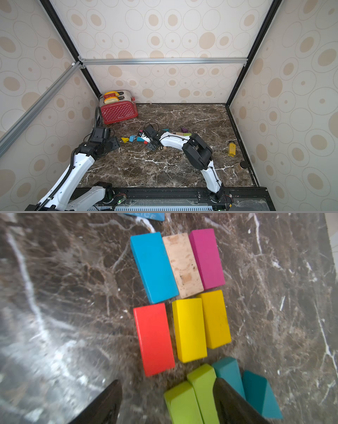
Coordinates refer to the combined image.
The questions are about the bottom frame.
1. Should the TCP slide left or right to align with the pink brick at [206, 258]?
Right
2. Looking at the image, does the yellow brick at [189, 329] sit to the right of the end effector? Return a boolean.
True
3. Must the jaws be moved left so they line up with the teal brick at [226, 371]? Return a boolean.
False
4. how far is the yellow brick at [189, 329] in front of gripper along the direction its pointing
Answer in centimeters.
4.2 centimeters
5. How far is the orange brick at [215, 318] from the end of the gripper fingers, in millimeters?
83 millimeters
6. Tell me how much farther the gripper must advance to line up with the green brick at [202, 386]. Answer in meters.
0.020 meters
